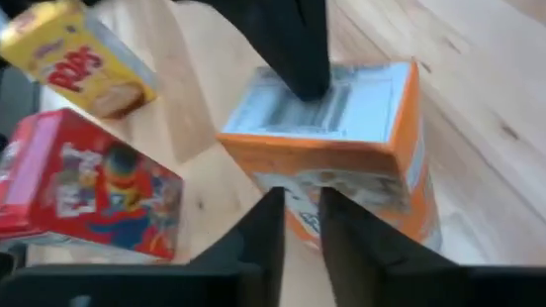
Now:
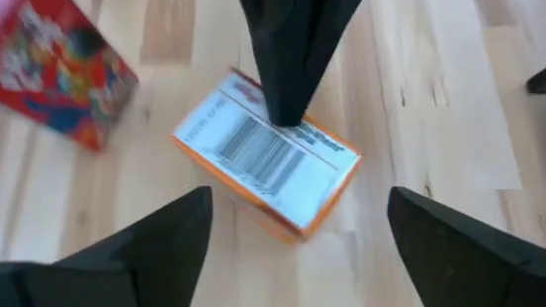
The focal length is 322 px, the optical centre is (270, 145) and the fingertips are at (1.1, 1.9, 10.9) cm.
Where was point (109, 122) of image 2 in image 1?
[171, 227]
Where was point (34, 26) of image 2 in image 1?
[76, 159]
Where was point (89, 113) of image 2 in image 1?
[148, 221]
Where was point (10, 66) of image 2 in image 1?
[64, 198]
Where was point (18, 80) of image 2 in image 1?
[74, 208]
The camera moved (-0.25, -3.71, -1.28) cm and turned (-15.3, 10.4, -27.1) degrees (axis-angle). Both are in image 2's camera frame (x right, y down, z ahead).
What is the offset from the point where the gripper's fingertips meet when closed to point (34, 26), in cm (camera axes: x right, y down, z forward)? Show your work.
In image 1: (76, 159)
Lens distortion: small
Corrected for the turn = (76, 159) rotated by (15.3, -10.4, 27.1) degrees = (11, -57)
Shift in y = -57 - 26 = -83 px
Pixels from centre = -57 - 145 = -202 px
Depth = (focal length × move down - pixels from centre × move ahead) / shift = (322 × (-3.71) - (-202) × (-1.28)) / (-83) = (-1194.62 - 258.56) / (-83) = -1453.18 / (-83) = 17.5 cm
Right of the camera ≈ -13.0 cm
Down from the camera ≈ -6.6 cm
From the fingertips = (right, down, depth) - fingertips = (-13.0, -6.6, 17.5) - (1.1, 1.9, 10.9) = (-14.1, -8.5, 6.6) cm
Would the fingertips close on that exact spot? no
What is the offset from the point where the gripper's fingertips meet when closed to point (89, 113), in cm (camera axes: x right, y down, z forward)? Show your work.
In image 1: (148, 221)
Lens distortion: small
Corrected for the turn = (148, 221) rotated by (15.3, -10.4, 27.1) degrees = (74, 56)
Shift in y = 56 - 113 = -57 px
Pixels from centre = 56 - 145 = -89 px
Depth = (focal length × move down - pixels from centre × move ahead) / shift = (322 × (-3.71) - (-89) × (-1.28)) / (-57) = (-1194.62 - 113.92) / (-57) = -1308.54 / (-57) = 23.0 cm
Right of the camera = (x - centre x) × depth / focal length = (89 - 270) × 23.0 / 322 = -12.9 cm
Down from the camera = (y - centre y) × depth / focal length = (113 - 145) × 23.0 / 322 = -2.3 cm
From the fingertips = (right, down, depth) - fingertips = (-12.9, -2.3, 23.0) - (1.1, 1.9, 10.9) = (-14.0, -4.2, 12.1) cm
Would the fingertips close on that exact spot? no
